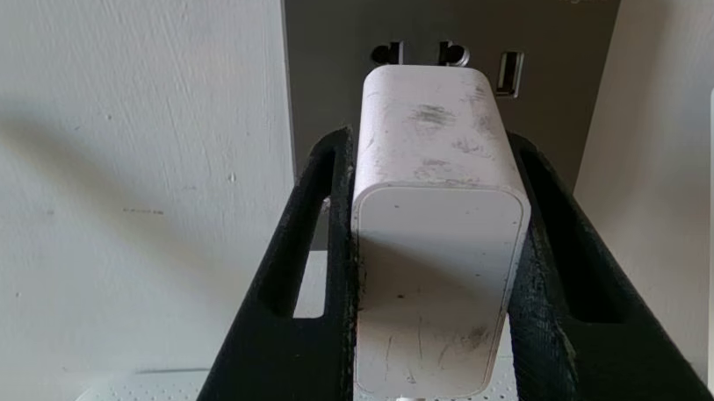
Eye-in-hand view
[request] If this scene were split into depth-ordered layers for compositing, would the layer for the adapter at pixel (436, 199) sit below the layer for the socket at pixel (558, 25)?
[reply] no
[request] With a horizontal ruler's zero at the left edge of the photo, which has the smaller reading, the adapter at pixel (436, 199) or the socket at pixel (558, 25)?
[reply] the adapter
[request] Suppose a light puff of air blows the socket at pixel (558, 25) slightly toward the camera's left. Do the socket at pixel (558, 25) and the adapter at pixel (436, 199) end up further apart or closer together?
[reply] closer together
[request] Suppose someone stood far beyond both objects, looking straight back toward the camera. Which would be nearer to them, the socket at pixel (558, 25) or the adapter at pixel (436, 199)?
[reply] the socket
